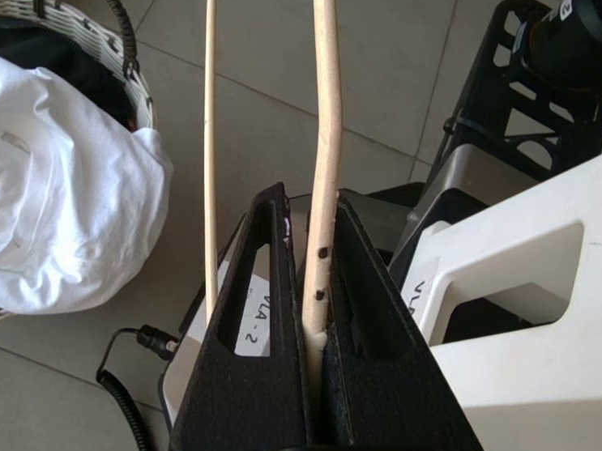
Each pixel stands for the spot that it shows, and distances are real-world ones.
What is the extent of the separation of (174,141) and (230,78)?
17.6 cm

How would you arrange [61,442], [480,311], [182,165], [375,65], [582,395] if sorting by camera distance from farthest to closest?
[375,65]
[182,165]
[61,442]
[480,311]
[582,395]

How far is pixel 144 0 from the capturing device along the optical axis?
1.000m

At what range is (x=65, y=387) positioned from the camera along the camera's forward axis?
2.468 ft

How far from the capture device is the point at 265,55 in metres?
1.045

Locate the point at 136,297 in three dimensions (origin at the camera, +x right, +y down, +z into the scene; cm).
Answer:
(-26.7, 11.6, 83.0)

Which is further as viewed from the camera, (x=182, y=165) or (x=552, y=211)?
(x=182, y=165)

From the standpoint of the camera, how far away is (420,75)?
114.7cm

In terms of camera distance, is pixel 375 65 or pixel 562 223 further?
pixel 375 65

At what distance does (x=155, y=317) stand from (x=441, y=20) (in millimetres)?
907

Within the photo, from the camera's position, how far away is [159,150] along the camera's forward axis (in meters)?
0.548

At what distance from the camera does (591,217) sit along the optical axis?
28.4 cm

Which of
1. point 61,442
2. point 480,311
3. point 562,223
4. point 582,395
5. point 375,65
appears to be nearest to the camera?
point 582,395

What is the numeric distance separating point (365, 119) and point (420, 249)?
64.4 centimetres

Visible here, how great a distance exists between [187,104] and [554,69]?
2.011ft

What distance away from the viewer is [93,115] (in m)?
0.506

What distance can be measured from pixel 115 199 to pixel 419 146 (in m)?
0.730

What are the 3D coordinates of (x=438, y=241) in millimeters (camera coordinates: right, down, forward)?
(111, 13, 442)

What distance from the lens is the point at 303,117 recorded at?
102.5 centimetres

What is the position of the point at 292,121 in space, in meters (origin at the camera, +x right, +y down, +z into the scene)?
(-0.020, -0.199, 1.015)

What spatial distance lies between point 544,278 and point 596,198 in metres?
0.081

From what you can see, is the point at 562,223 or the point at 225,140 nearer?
the point at 562,223

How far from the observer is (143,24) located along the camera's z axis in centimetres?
98.6
